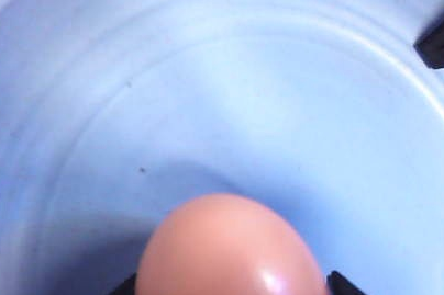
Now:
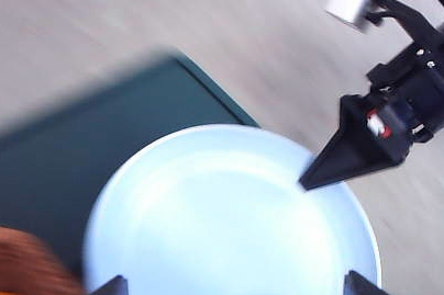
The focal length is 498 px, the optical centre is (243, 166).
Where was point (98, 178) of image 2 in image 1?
out of view
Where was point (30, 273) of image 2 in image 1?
out of view
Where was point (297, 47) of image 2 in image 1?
out of view
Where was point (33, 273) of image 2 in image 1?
out of view
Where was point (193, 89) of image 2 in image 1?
out of view
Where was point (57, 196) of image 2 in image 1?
out of view
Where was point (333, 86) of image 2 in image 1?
out of view
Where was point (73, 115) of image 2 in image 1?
out of view
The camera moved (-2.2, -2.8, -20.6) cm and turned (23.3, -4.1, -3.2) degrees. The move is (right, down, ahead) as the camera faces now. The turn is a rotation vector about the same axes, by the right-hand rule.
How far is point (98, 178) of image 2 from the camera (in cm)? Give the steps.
Match in image 1: out of view, so can't triangulate
Estimated depth ≈ 46.9 cm
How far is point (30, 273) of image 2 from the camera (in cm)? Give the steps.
Match in image 1: out of view, so can't triangulate
Estimated depth ≈ 35.8 cm
